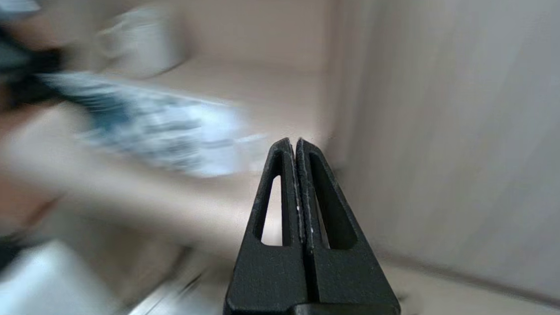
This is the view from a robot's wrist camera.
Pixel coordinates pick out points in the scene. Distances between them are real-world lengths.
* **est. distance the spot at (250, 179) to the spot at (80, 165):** 0.257 metres
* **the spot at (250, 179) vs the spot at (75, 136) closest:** the spot at (250, 179)
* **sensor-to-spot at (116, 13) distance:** 0.658 metres
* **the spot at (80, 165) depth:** 0.459 metres
